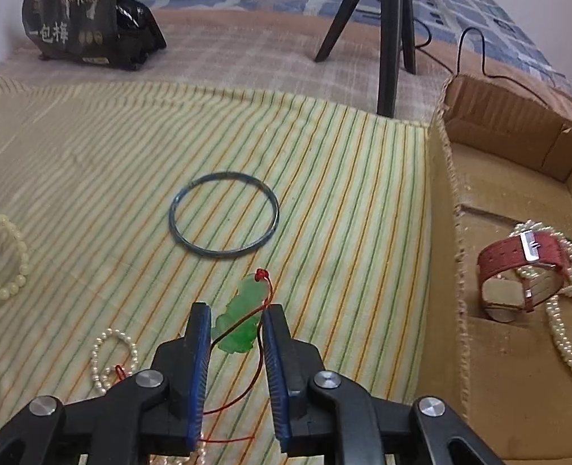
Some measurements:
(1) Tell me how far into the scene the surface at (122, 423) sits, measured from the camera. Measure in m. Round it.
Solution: 0.06 m
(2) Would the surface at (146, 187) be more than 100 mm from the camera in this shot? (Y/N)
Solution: Y
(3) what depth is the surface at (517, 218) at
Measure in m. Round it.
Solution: 0.22 m
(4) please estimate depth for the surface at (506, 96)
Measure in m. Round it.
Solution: 0.23 m
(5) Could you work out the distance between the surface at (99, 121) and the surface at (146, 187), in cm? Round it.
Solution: 11 cm
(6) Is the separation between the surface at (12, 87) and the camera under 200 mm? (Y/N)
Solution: N
